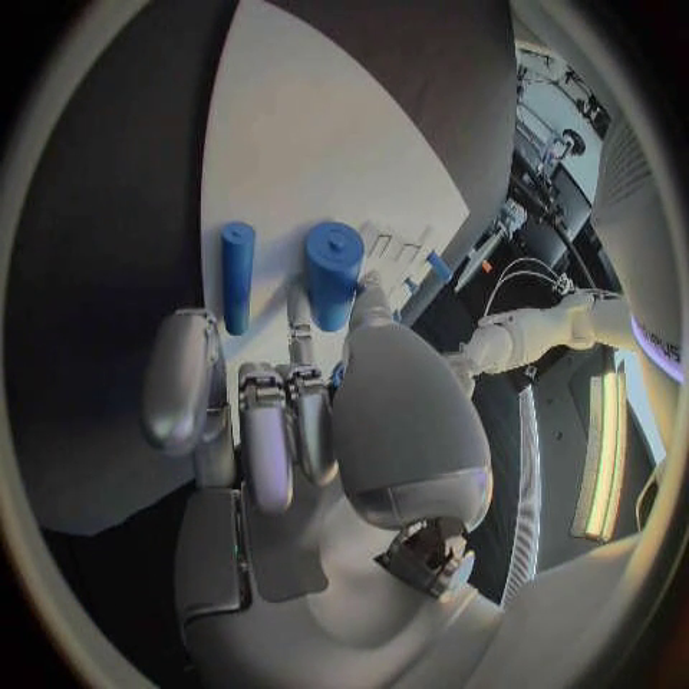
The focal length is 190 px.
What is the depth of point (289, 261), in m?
0.111
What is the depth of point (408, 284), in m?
0.262
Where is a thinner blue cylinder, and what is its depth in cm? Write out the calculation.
Position in the image: (237, 277)
Edge pixels: (237, 223), (237, 335)
Span in pixels = 335 - 223 = 112 px
True span ~ 4.6 cm
Depth = focal length * true span / span in pixels = 190 * 4.6 / 112 = 7.8 cm
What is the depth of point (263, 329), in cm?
13.8
